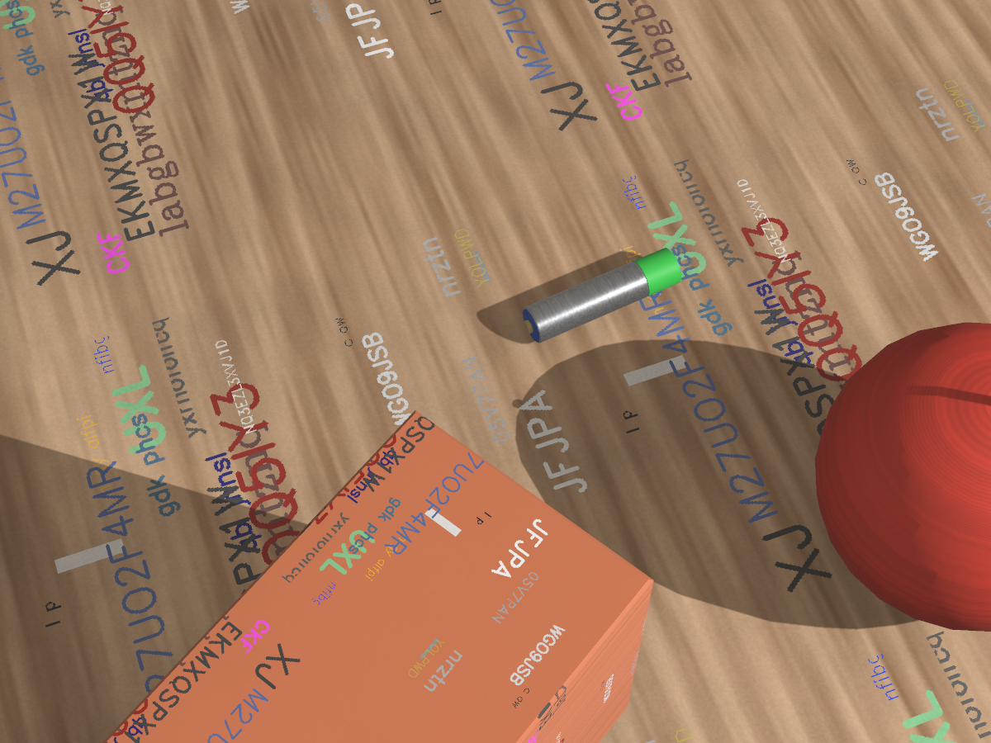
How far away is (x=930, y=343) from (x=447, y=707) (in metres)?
0.145

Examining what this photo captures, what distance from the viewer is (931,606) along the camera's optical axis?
382 millimetres

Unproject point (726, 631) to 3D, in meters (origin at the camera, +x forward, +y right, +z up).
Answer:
(0.414, 0.057, -0.064)

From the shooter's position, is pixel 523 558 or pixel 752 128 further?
pixel 752 128

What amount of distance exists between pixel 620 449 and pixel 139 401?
0.128m

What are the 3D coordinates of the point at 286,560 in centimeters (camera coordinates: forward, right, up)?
(33.9, -4.2, -3.8)

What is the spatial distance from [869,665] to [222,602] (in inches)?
6.29

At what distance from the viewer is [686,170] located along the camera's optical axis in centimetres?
48.6

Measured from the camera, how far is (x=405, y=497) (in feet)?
1.135

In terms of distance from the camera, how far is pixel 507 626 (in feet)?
1.088

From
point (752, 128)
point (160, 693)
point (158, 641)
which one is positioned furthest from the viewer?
point (752, 128)

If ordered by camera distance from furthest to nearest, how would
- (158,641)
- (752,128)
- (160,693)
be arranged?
(752,128), (158,641), (160,693)

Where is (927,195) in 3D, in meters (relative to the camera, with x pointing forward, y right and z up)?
(0.482, 0.124, 0.050)

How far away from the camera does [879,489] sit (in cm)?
37.5

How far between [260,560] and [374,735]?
0.112 m

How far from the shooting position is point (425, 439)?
353mm

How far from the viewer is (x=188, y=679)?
0.326m

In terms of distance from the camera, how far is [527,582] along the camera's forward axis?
0.336 m

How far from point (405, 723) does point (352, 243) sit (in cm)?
18.4

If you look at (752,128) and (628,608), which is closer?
(628,608)

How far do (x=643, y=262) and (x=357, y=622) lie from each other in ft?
0.534

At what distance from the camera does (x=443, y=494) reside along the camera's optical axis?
1.136ft
